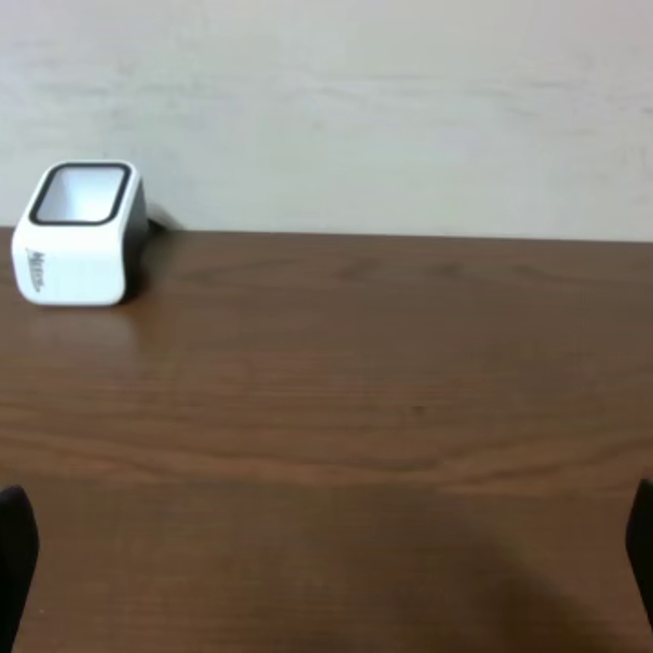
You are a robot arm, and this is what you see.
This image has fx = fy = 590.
How far ahead of the fingertips, along the approach axis, is the white barcode scanner at pixel (80, 233)? Roughly is fine.
about 0.37 metres
how much left or right till im lined up with the white barcode scanner at pixel (80, 233)
Roughly is fine.
0.19 metres left
